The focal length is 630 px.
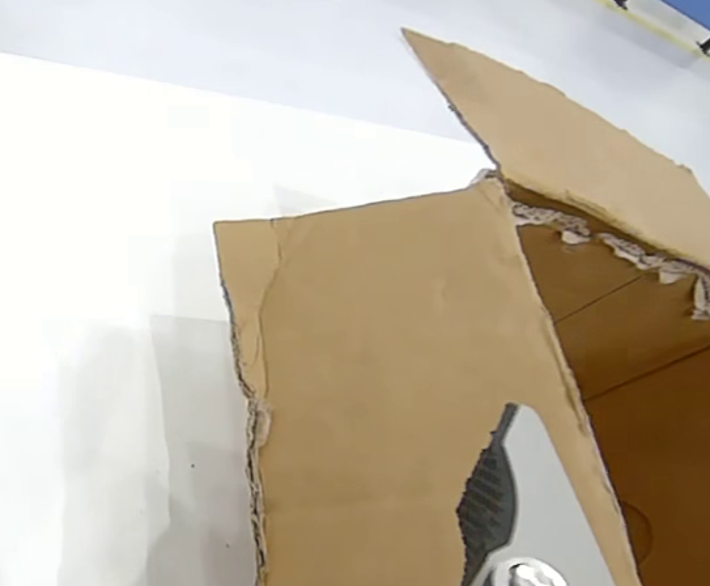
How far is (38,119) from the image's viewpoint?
1.143ft

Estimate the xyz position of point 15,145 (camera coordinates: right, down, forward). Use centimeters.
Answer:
(-18.6, -8.5, 32.7)

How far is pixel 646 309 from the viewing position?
43.2 centimetres

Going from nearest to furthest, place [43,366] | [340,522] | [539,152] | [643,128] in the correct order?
[340,522]
[43,366]
[539,152]
[643,128]

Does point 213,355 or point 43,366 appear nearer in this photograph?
point 43,366

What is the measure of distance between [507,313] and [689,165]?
4.213 meters

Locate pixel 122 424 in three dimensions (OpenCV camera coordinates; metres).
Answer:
(-0.110, 0.062, 0.285)

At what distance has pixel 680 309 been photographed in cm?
44.2

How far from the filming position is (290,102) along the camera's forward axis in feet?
6.102

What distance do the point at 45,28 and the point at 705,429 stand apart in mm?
1476

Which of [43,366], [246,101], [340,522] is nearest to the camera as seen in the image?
[340,522]

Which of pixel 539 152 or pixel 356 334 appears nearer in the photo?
pixel 356 334

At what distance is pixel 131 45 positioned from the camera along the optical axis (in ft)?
5.067

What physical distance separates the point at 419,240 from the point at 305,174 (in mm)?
252

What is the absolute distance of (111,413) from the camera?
0.284m

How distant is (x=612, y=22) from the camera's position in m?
4.555

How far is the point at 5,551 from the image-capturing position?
8.60 inches

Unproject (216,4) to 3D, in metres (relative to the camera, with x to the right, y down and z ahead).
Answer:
(-0.398, -0.838, 1.883)

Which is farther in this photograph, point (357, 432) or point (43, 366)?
point (43, 366)

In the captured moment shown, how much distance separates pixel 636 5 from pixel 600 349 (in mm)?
5279

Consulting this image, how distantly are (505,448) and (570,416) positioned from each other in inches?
4.80

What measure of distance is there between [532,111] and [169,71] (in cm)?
141.3

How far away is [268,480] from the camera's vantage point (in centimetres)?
22.4
